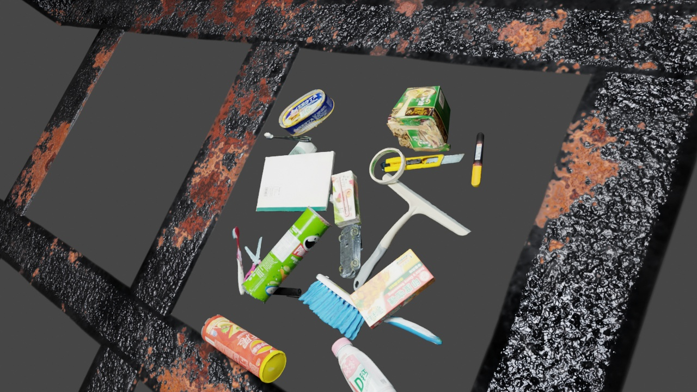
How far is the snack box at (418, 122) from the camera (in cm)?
107.8
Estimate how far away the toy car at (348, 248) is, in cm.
108.0
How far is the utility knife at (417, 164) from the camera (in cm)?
109.2
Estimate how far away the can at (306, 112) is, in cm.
129.9
